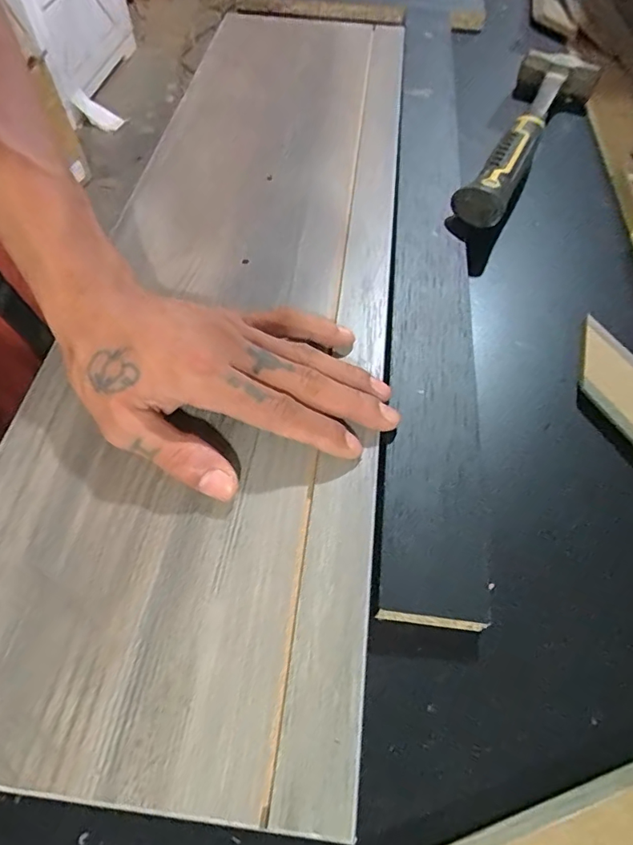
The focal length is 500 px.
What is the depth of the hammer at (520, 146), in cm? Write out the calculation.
Edges: (569, 53), (478, 229)
Real size across the line of sight ≈ 16.7 cm
Size in the image = √((569 − 478)² + (229 − 53)²) = 198 px
Depth = focal length × real size / size in the image = 500 × 16.7 / 198 = 42.2 cm
